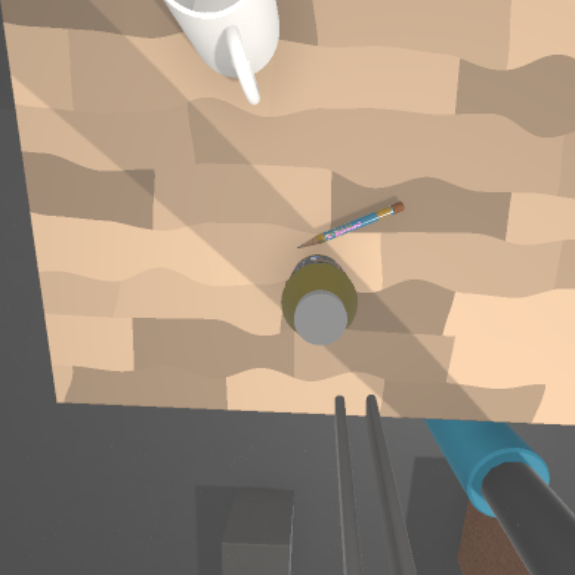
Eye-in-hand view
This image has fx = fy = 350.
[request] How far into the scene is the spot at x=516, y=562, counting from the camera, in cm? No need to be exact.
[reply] 93 centimetres
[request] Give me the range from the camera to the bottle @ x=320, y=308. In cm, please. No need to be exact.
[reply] 20 centimetres
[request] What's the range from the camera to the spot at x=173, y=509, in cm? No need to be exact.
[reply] 137 centimetres
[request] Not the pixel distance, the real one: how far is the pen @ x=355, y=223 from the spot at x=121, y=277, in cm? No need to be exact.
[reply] 23 centimetres
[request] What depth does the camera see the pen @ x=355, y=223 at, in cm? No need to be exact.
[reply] 33 centimetres
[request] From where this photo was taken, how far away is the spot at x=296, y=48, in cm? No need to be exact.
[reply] 32 centimetres
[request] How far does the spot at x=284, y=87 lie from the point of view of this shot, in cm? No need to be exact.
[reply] 33 centimetres
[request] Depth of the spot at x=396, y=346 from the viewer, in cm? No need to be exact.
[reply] 35 centimetres
